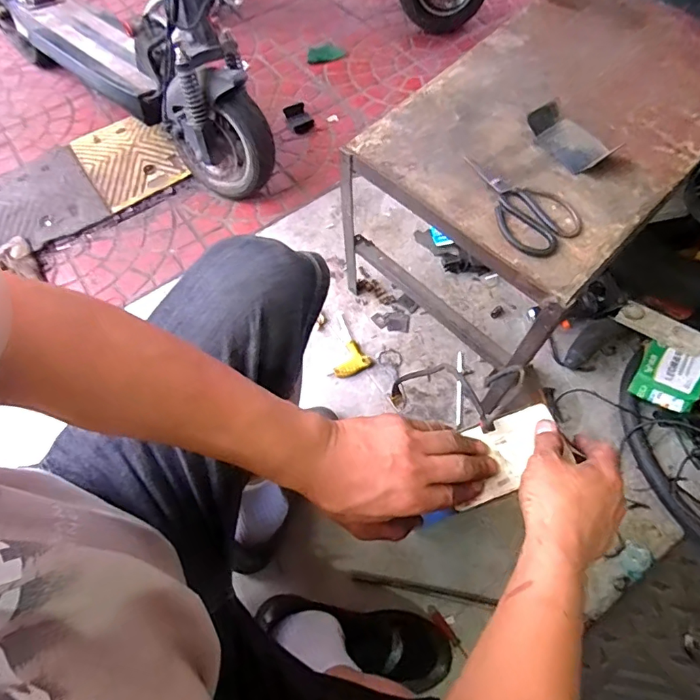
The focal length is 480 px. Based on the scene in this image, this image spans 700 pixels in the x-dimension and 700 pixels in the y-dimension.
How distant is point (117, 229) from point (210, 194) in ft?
0.713

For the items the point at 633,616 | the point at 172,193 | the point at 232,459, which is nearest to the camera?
the point at 232,459

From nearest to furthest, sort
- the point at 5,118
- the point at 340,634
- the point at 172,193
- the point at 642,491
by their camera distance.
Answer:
the point at 340,634 < the point at 642,491 < the point at 172,193 < the point at 5,118

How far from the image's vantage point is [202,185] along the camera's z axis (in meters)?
1.096

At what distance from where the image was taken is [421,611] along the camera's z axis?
72.9 centimetres

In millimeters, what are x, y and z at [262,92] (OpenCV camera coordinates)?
(-228, -673, 1246)

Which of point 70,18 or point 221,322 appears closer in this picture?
point 221,322

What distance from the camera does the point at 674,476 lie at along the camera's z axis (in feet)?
2.659

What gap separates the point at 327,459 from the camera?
0.401m

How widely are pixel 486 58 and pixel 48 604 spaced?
78.2cm

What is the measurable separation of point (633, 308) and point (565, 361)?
6.32 inches

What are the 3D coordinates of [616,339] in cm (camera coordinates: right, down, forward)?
(50.2, -2.0, 89.8)

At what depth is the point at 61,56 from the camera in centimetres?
103.0

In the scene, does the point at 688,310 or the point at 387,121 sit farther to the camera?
the point at 688,310

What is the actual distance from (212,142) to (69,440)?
69.3 cm

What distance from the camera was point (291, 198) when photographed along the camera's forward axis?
3.513 feet

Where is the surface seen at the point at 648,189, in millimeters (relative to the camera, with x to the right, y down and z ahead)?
(364, -195, 582)

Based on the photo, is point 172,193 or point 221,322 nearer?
point 221,322

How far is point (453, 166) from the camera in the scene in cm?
60.6

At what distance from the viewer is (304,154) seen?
1129 millimetres

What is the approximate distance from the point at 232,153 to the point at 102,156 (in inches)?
15.13

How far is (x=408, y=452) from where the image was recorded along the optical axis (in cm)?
39.8

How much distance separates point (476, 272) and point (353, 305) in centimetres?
25.8
